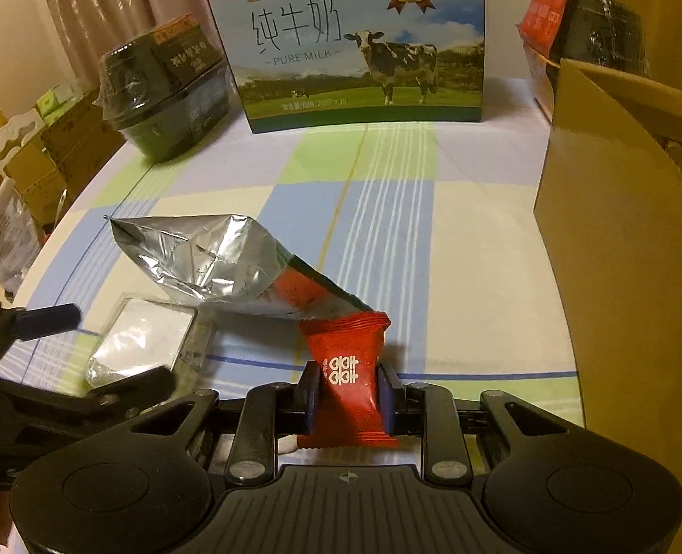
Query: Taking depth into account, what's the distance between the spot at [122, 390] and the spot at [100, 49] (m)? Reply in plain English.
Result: It comes to 1.838 metres.
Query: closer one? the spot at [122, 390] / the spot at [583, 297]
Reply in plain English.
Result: Closer: the spot at [122, 390]
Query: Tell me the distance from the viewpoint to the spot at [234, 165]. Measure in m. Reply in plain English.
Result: Close to 0.359 metres.
